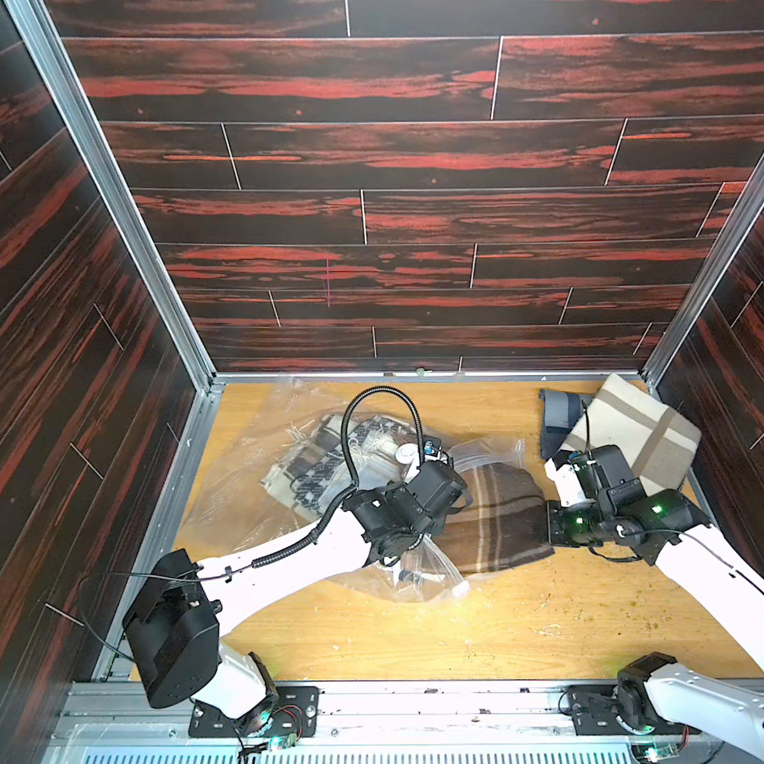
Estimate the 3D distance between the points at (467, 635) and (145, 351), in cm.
86.9
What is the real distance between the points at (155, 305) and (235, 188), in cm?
34.2
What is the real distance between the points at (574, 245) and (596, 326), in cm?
25.3
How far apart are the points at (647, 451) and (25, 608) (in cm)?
113.7
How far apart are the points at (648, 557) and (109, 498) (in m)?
0.91
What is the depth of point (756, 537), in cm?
90.0
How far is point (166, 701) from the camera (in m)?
0.44
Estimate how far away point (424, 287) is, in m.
1.03
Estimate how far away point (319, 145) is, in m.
0.81
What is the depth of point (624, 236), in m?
0.95
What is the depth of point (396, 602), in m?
0.83
